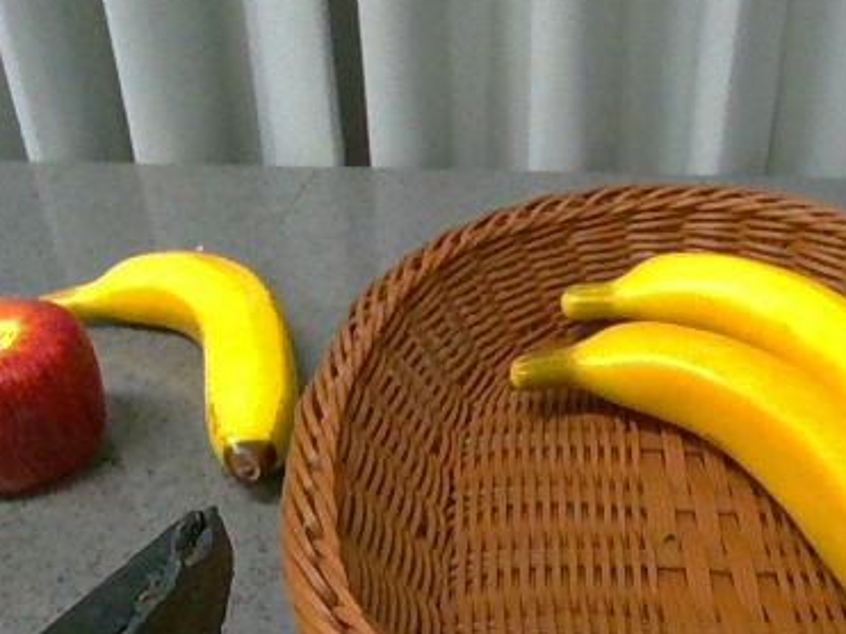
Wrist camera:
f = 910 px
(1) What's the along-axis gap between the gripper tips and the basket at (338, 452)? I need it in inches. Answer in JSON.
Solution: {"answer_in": 5.4}
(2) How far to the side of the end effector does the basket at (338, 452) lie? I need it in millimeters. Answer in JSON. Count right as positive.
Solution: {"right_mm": -55}
